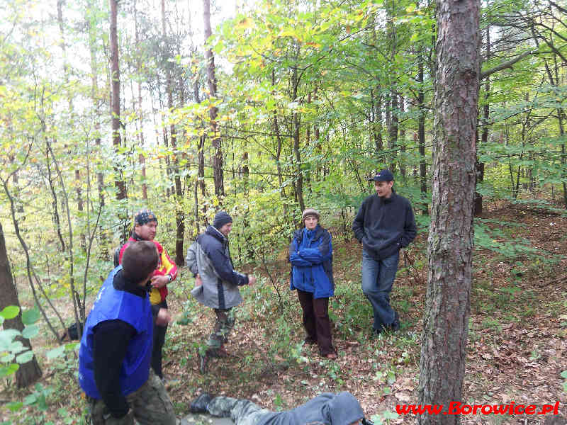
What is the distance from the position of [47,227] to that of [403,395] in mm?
9898

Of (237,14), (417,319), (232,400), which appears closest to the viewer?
(232,400)

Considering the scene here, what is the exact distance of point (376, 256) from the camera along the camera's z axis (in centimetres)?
423

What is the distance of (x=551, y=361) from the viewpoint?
3.35 metres

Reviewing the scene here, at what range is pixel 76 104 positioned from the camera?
633 centimetres

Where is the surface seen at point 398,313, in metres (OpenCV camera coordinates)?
(1.90, 1.67, 4.93)

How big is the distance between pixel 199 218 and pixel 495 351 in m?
8.28

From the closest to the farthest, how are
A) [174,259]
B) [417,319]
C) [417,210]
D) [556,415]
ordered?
[556,415]
[417,319]
[417,210]
[174,259]

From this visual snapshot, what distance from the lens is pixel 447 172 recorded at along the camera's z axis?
82.1 inches

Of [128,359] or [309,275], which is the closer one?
[128,359]

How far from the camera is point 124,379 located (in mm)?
2057

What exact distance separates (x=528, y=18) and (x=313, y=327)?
250 inches

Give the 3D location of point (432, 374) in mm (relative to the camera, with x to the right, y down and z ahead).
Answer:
(1140, 1238, 2285)

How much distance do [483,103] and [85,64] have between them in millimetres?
16283

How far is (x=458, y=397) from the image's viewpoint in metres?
2.27

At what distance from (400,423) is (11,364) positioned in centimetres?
310

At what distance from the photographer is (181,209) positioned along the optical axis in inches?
424

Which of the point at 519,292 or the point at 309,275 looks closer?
the point at 309,275

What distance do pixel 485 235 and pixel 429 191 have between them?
1826 mm

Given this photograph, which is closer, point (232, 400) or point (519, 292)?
point (232, 400)

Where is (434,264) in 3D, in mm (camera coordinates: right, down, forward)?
(1106, 382, 2195)

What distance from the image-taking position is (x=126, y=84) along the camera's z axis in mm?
14938

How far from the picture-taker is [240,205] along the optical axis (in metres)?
5.99
